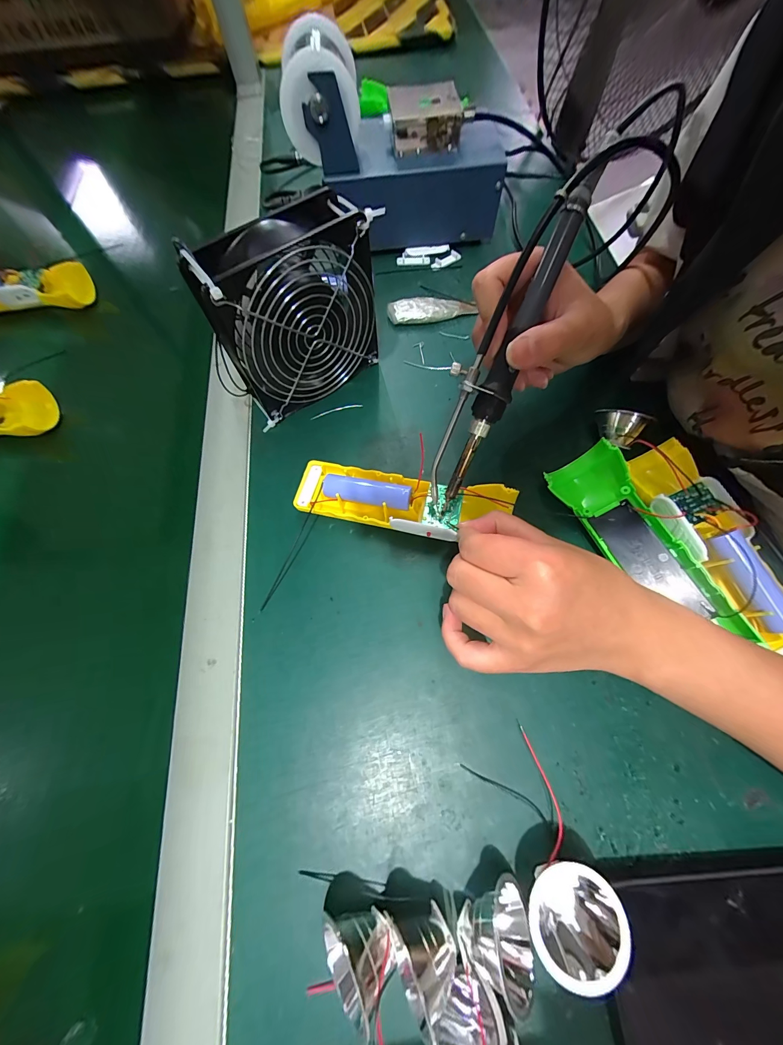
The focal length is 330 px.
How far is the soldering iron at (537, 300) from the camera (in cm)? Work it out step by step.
Opposite edges: (578, 171), (436, 514)
Real size across the line of sight ≈ 22.0 cm
Size in pixels = √((578 − 436)² + (514 − 171)²) = 371 px
Depth = focal length × real size ÷ size in pixels = 330 × 22.0 ÷ 371 = 19.6 cm
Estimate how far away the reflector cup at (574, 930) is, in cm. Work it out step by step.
Opposite edges: (580, 863), (580, 997)
Real size across the line of sight ≈ 6.8 cm
Size in pixels = 997 − 863 = 134 px
Depth = focal length × real size ÷ size in pixels = 330 × 6.8 ÷ 134 = 16.7 cm
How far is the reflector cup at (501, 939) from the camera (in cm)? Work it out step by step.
Opposite edges: (500, 877), (523, 1019)
Real size across the line of sight ≈ 7.1 cm
Size in pixels = √((523 − 500)² + (1019 − 877)²) = 144 px
Depth = focal length × real size ÷ size in pixels = 330 × 7.1 ÷ 144 = 16.3 cm
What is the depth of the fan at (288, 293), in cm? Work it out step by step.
Opposite edges: (174, 240), (273, 426)
Real size across the line of sight ≈ 16.6 cm
Size in pixels = √((273 − 174)² + (426 − 240)²) = 211 px
Depth = focal length × real size ÷ size in pixels = 330 × 16.6 ÷ 211 = 26.0 cm
